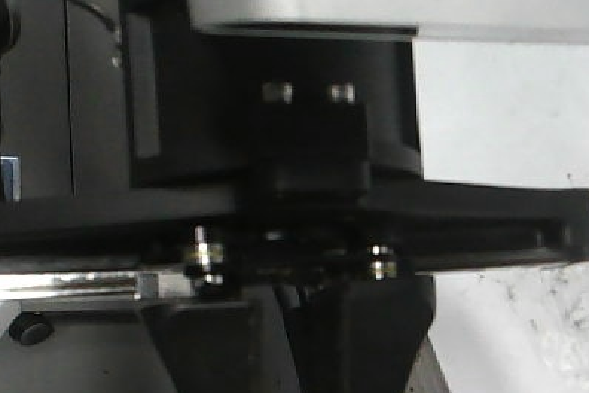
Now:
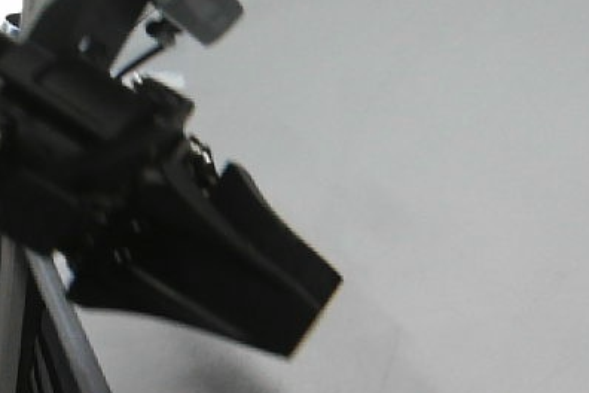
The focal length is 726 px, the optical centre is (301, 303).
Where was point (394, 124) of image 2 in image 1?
out of view
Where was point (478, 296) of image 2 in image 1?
out of view
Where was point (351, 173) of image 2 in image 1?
out of view
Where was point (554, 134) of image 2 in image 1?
out of view
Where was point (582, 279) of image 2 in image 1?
out of view
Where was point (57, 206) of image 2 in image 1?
moved
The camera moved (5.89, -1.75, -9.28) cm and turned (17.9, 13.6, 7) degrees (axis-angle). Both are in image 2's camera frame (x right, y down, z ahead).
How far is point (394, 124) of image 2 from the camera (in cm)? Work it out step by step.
In image 1: out of view, so can't triangulate
Depth by eye: about 48.8 cm
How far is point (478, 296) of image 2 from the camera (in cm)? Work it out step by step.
In image 1: out of view, so can't triangulate
Depth by eye: about 37.8 cm
